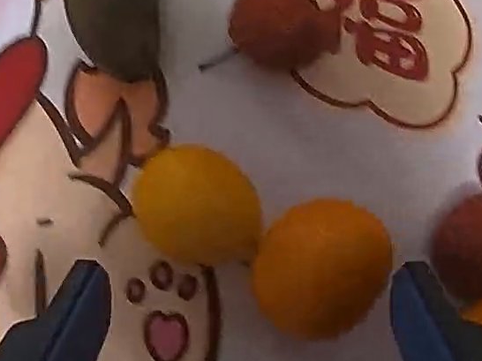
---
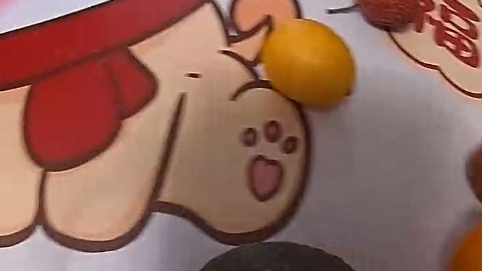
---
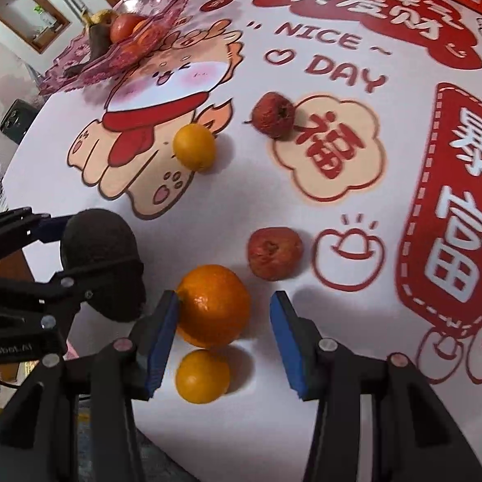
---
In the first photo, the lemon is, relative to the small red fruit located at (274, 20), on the left.
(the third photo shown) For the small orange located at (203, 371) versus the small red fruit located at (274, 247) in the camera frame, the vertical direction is down.
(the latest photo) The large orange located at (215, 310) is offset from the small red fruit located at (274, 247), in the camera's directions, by 3.0 centimetres to the left, 3.1 centimetres down and 0.6 centimetres back.
